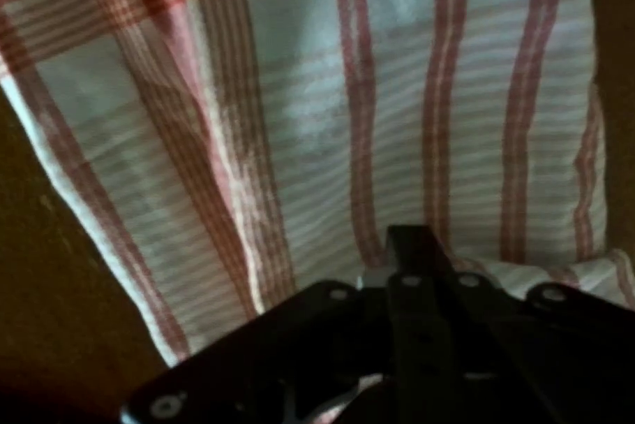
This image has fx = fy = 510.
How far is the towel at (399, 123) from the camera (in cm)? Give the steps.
True size ≈ 20.4 cm
Edge pixels: (39, 160), (599, 103)
Size in pixels = √((599 - 39)² + (160 - 103)²) = 563 px
Distance = focal length × true size / size in pixels = 510 × 20.4 / 563 = 18.5 cm
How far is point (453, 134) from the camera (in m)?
0.184
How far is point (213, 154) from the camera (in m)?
0.183
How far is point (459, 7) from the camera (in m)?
0.156
